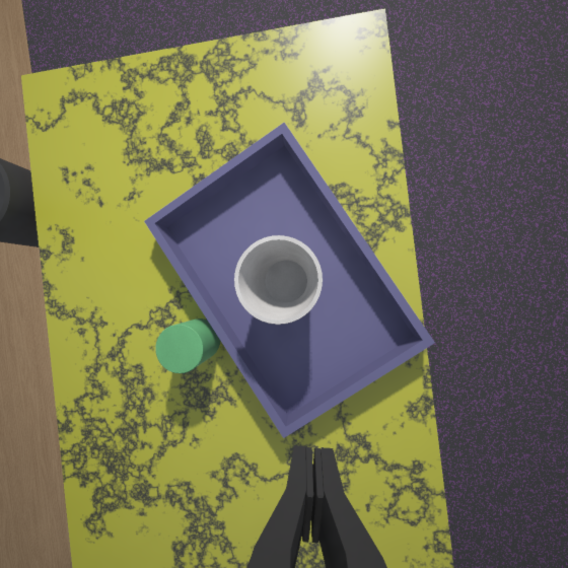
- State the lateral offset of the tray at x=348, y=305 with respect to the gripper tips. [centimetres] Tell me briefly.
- I'd say 4.2cm to the right.
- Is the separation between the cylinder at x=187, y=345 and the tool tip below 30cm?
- yep
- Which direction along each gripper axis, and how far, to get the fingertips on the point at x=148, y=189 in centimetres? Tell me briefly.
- Go 16.1cm to the left, 7.3cm up and 26.9cm forward.
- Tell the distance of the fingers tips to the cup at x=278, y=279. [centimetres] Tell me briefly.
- About 22.7cm from the cup at x=278, y=279.
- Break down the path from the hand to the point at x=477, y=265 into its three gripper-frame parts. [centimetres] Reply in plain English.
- 16.1cm to the right, 0.8cm up and 23.0cm forward to reach the point at x=477, y=265.
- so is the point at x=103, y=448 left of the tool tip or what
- yep
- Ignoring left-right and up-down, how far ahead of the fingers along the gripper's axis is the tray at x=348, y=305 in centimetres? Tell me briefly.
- 21.8cm ahead.
